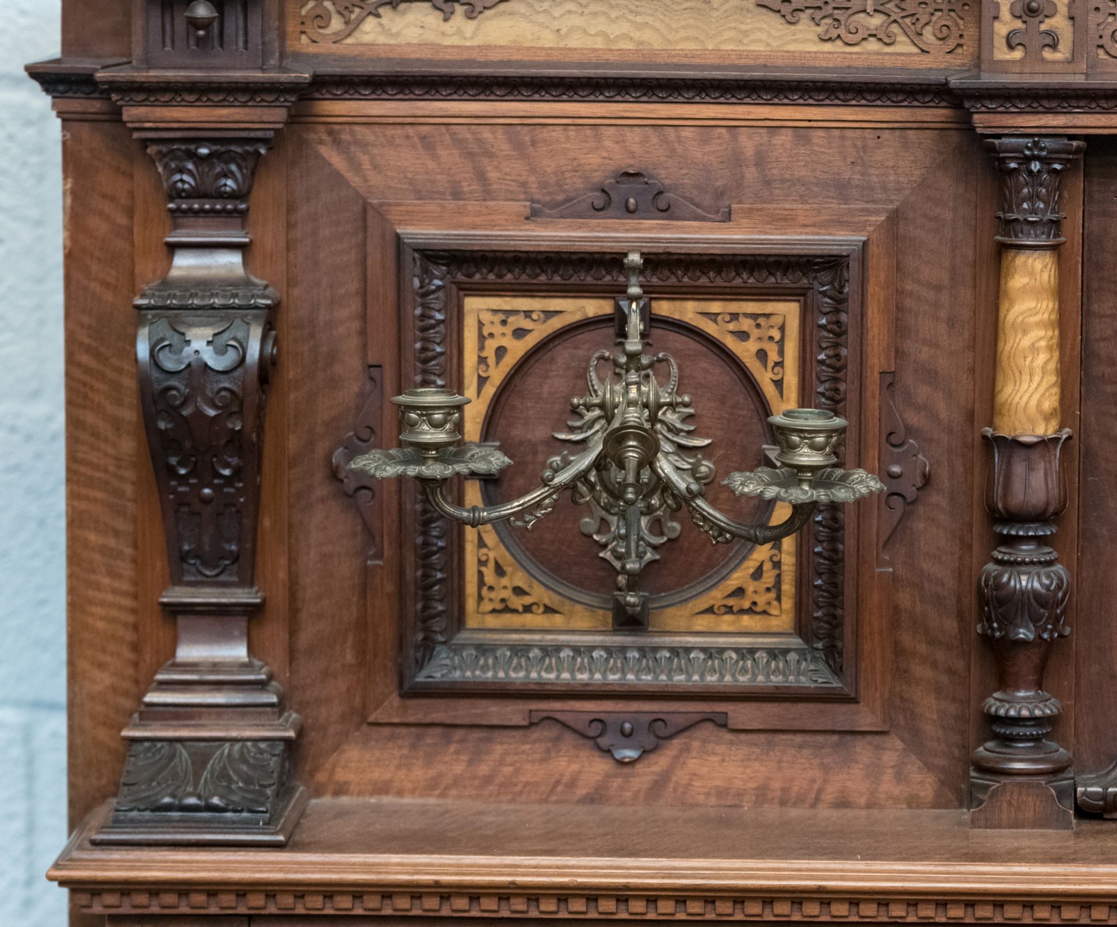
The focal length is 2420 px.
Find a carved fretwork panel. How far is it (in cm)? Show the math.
Position in the image: (537, 355)
Edge pixels: (608, 690), (651, 258)
Size in pixels = sqrt((651 - 608)**2 + (690 - 258)**2) = 434 px
Real size ~ 25.1 cm
Depth = focal length * real size / size in pixels = 2420 * 25.1 / 434 = 140.0 cm
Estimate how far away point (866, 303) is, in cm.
137.0
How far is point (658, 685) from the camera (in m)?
1.391
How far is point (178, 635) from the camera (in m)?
1.375
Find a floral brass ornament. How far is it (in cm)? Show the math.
Position in the image: (626, 462)
Edge pixels: (358, 457), (880, 484)
Size in pixels = sqrt((880 - 358)**2 + (484 - 457)**2) = 523 px
Real size ~ 28.5 cm
Depth = focal length * real size / size in pixels = 2420 * 28.5 / 523 = 131.9 cm
